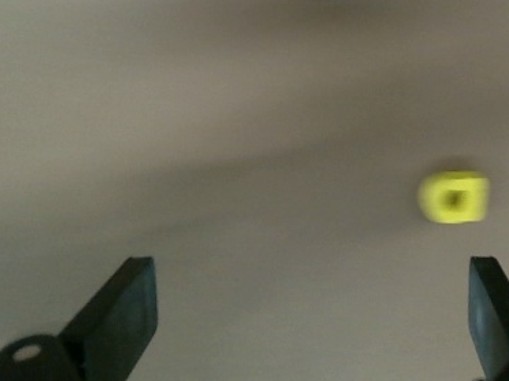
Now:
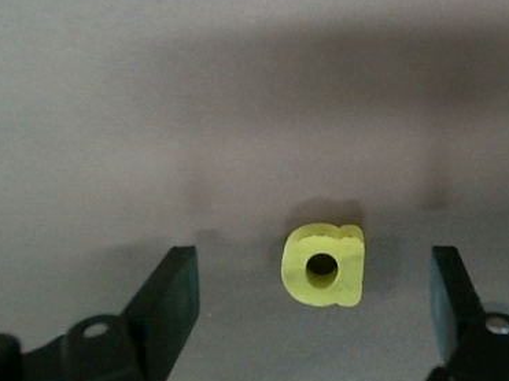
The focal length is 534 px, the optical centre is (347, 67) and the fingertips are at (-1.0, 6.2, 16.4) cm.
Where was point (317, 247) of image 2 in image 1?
[448, 186]
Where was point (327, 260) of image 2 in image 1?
[456, 194]
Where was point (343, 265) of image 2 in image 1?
[468, 195]
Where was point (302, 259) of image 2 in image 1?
[438, 195]
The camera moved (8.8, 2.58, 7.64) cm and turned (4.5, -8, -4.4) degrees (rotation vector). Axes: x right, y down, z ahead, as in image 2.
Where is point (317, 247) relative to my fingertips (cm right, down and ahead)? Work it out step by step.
In image 1: (448, 186)
Lens distortion: small
Without the rotation = (448, 186) rotated by (-4.5, 8, 4.4) degrees = (519, 247)
Shift in x = 519 - 317 = 202 px
Pixels from centre = 519 - 347 = 172 px
Depth = (focal length * move right - pixels from centre * move ahead) / shift = (534 * 8.8 - 172 * 7.64) / 202 = (4699.2 - 1314.08) / 202 = 3385.12 / 202 = 16.8 cm
Right of the camera = (x - centre x) * depth / focal length = (317 - 347) * 16.8 / 534 = -0.9 cm
Down from the camera = (y - centre y) * depth / focal length = (247 - 67) * 16.8 / 534 = 5.7 cm
Offset = (right, down, depth) - fingertips = (-0.9, 5.7, 16.8) - (-1.0, 6.2, 16.4) = (0.1, -0.5, 0.4) cm
Would the fingertips close on that exact spot? yes
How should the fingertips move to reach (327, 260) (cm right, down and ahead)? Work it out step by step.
In image 1: (456, 194)
Lens distortion: small
Without the rotation = (456, 194) rotated by (-4.5, 8, 4.4) degrees = (527, 257)
Shift in x = 527 - 327 = 200 px
Pixels from centre = 527 - 347 = 180 px
Depth = (focal length * move right - pixels from centre * move ahead) / shift = (534 * 8.8 - 180 * 7.64) / 200 = (4699.2 - 1375.2) / 200 = 3324 / 200 = 16.6 cm
Right of the camera = (x - centre x) * depth / focal length = (327 - 347) * 16.6 / 534 = -0.6 cm
Down from the camera = (y - centre y) * depth / focal length = (260 - 67) * 16.6 / 534 = 6.0 cm
Offset = (right, down, depth) - fingertips = (-0.6, 6.0, 16.6) - (-1.0, 6.2, 16.4) = (0.4, -0.2, 0.2) cm
Would the fingertips close on that exact spot? yes
